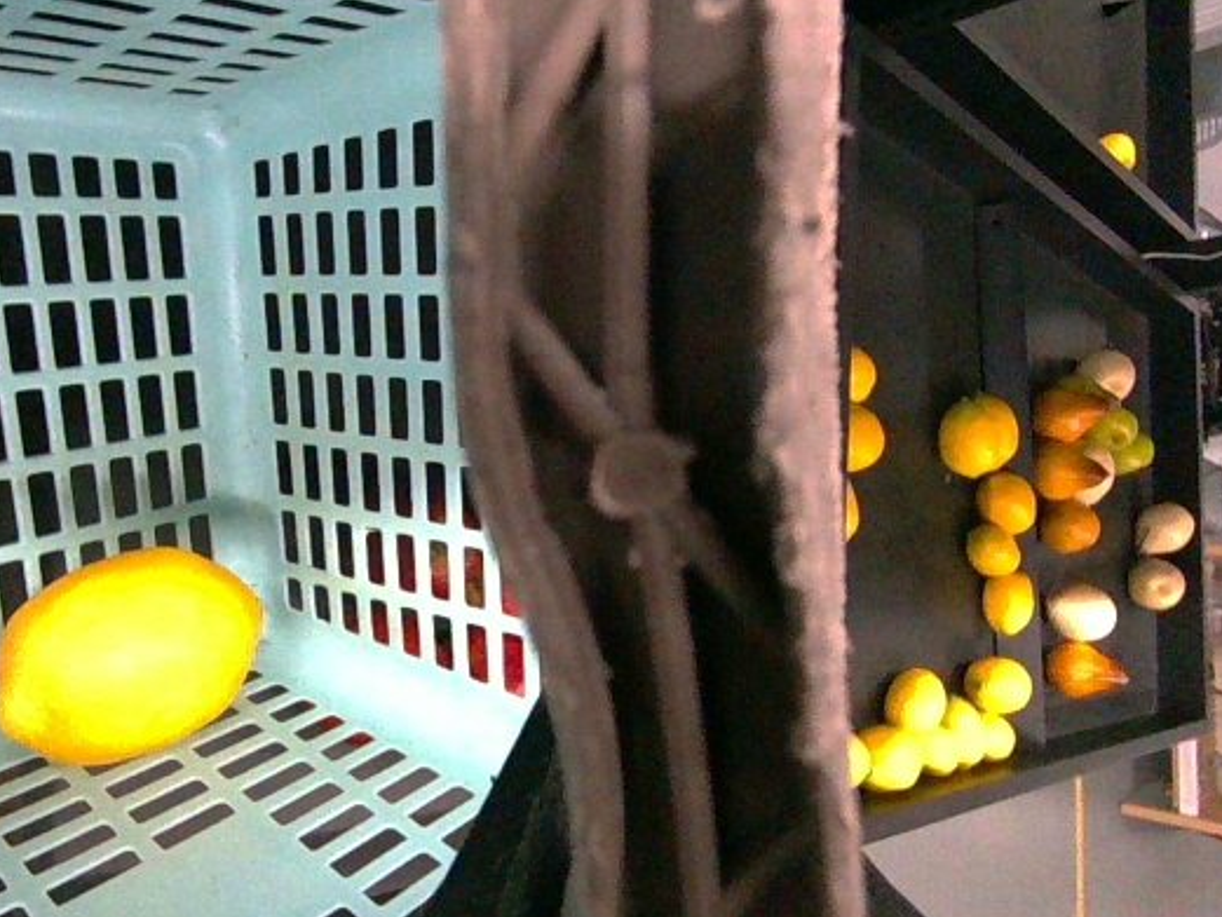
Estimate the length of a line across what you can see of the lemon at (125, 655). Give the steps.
Actual span ≈ 6.1 cm
Edges: (94, 561), (157, 748)
Span in pixels = √((157 − 94)² + (748 − 561)²) = 197 px
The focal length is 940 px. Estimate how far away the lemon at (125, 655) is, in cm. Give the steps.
Distance from the camera = focal length × actual span ÷ span in pixels = 940 × 6.1 ÷ 197 = 29.1 cm
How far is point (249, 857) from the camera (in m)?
0.264
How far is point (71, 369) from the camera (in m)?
0.299
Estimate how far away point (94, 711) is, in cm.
27.7
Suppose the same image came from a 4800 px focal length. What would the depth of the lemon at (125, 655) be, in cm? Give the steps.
Distance from the camera = focal length × actual span ÷ span in pixels = 4800 × 6.1 ÷ 197 = 148.6 cm
